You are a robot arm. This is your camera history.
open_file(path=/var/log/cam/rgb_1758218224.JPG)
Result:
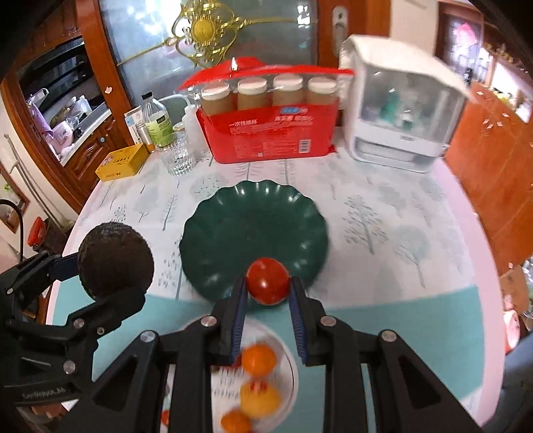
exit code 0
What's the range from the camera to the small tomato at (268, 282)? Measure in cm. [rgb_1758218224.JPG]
The depth is 11.1 centimeters.
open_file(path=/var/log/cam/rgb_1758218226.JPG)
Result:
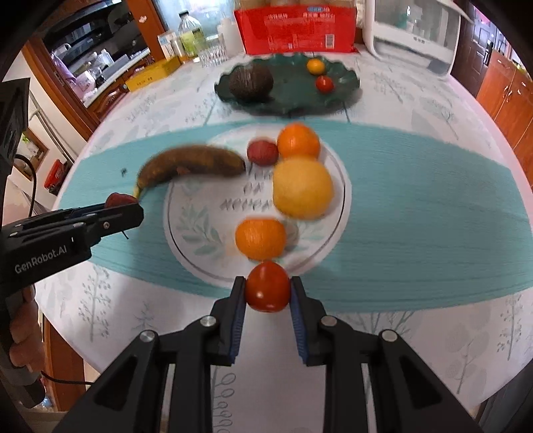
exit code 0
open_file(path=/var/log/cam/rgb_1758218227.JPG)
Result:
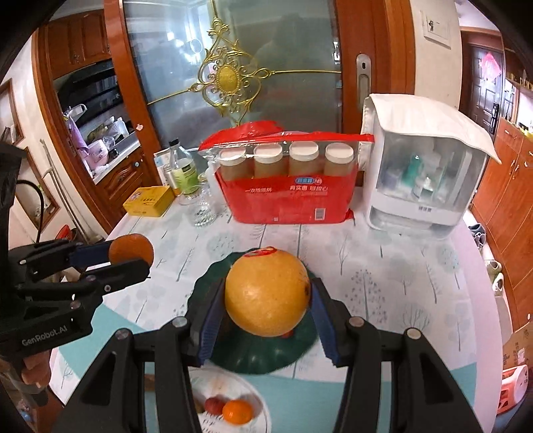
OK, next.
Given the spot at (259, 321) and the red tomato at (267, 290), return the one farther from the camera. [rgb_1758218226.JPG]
The spot at (259, 321).
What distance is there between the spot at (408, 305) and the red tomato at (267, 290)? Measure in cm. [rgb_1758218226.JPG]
Best guess: 13.0 centimeters.
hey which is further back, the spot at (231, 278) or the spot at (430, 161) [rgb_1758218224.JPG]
The more distant is the spot at (430, 161).
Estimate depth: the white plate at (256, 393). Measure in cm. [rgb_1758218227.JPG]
Somewhere near 24.1 centimeters.
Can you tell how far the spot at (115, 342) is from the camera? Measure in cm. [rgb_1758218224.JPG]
The camera is 24.9 centimeters from the spot at (115, 342).
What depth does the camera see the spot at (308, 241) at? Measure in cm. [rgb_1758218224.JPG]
About 32.3 centimeters from the camera.
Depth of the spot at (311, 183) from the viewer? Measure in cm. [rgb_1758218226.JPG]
Estimated at 14.4 centimeters.
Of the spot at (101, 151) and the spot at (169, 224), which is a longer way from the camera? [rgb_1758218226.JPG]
The spot at (101, 151).
